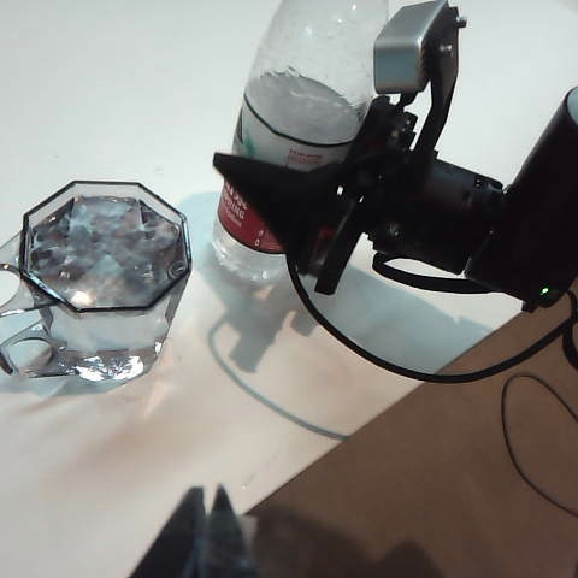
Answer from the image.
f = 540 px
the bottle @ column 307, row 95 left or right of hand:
right
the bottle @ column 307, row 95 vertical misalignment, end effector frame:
up: 3.2 cm
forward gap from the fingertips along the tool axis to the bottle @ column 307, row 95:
22.4 cm
